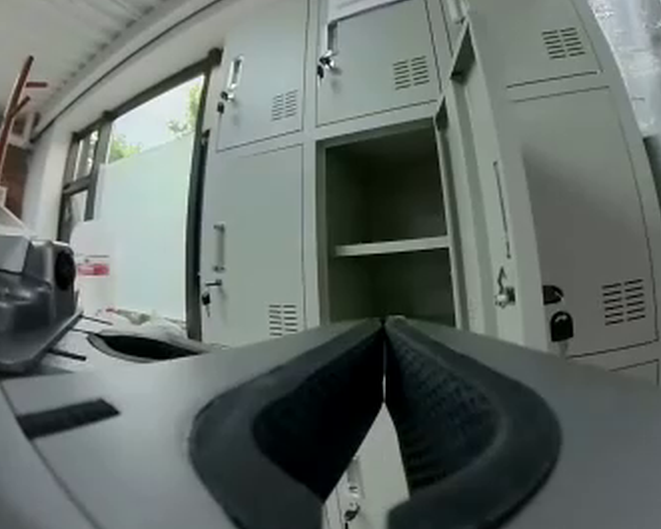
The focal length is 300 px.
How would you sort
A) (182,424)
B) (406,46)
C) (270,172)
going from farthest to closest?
1. (270,172)
2. (406,46)
3. (182,424)

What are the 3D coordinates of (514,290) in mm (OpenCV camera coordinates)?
(147, 28, 225)

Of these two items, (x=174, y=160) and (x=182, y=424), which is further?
(x=174, y=160)

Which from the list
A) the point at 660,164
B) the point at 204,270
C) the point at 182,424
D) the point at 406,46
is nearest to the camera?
the point at 182,424

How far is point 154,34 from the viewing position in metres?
1.67

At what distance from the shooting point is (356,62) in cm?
51.9

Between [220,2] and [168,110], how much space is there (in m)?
1.03

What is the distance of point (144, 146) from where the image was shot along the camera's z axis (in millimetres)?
2294

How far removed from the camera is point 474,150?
12.21 inches

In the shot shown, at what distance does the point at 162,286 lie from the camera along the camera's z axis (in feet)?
6.55

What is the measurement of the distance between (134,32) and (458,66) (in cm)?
263.3

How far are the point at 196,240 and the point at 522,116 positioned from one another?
1749 millimetres

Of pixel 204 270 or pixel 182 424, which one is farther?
pixel 204 270

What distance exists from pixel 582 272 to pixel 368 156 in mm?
517

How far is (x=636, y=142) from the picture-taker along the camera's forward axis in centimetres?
29.7

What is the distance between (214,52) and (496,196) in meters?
2.29

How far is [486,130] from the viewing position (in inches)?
10.16

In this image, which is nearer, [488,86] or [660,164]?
[488,86]

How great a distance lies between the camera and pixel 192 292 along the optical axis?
175.0 cm

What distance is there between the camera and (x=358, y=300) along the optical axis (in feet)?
2.52

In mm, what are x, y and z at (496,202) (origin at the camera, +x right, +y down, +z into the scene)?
(161, -54, 263)

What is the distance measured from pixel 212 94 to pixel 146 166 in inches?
33.89

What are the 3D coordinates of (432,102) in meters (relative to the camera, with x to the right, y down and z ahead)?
(0.176, -0.278, 0.452)
